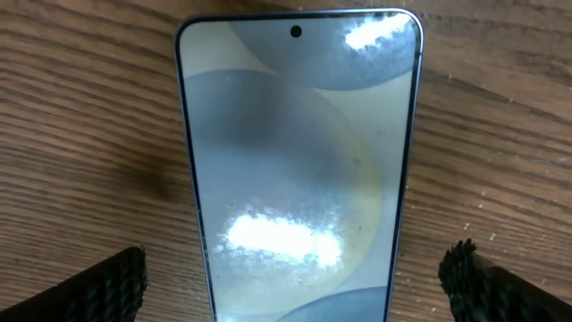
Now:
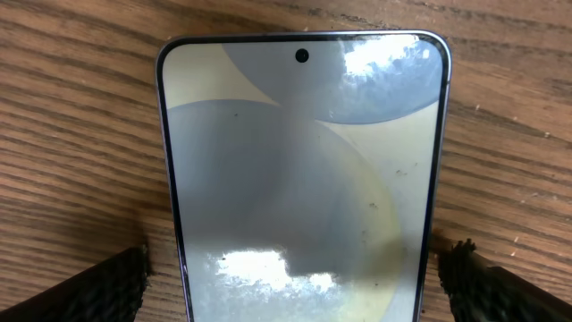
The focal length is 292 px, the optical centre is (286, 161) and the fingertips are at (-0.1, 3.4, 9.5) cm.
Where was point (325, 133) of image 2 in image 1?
[316, 99]
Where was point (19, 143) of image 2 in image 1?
[61, 108]
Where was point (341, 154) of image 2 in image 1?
[330, 116]
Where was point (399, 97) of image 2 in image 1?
[379, 66]
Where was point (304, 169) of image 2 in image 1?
[298, 130]
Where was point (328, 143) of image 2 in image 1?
[318, 107]
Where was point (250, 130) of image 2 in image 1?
[253, 96]
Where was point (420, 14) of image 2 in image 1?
out of view
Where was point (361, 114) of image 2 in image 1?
[346, 82]
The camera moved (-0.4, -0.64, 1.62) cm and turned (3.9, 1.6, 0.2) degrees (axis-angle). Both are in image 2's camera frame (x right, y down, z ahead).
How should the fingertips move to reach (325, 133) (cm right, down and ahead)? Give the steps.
Match in image 1: (316, 99)
Lens distortion: small
Corrected for the turn = (316, 99) rotated by (-3.9, -1.6, -0.2) degrees = (307, 120)
Shift in x = 307 − 325 = -18 px
Pixels from centre = 307 − 286 = 21 px
Depth = (focal length × move right − pixels from centre × move ahead) / shift = (292 × (-0.4) − 21 × 1.62) / (-18) = (-116.8 − 34.02) / (-18) = -150.82 / (-18) = 8.4 cm
Right of the camera = (x − centre x) × depth / focal length = (325 − 286) × 8.4 / 292 = 1.1 cm
Down from the camera = (y − centre y) × depth / focal length = (133 − 161) × 8.4 / 292 = -0.8 cm
From the fingertips = (right, down, depth) − fingertips = (1.1, -0.8, 8.4) − (-0.1, 3.4, 9.5) = (1.2, -4.2, -1.1) cm
Between the fingers? no
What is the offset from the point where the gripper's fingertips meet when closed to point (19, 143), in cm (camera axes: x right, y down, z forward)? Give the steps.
Match in image 1: (61, 108)
Lens distortion: small
Corrected for the turn = (61, 108) rotated by (-3.9, -1.6, -0.2) degrees = (50, 128)
Shift in x = 50 − 19 = 31 px
Pixels from centre = 50 − 286 = -236 px
Depth = (focal length × move right − pixels from centre × move ahead) / shift = (292 × (-0.4) − (-236) × 1.62) / 31 = (-116.8 − (-382.32)) / 31 = 265.52 / 31 = 8.6 cm
Right of the camera ≈ -8.0 cm
Down from the camera ≈ -0.5 cm
From the fingertips = (right, down, depth) − fingertips = (-8.0, -0.5, 8.6) − (-0.1, 3.4, 9.5) = (-7.9, -3.9, -0.9) cm
Between the fingers? no
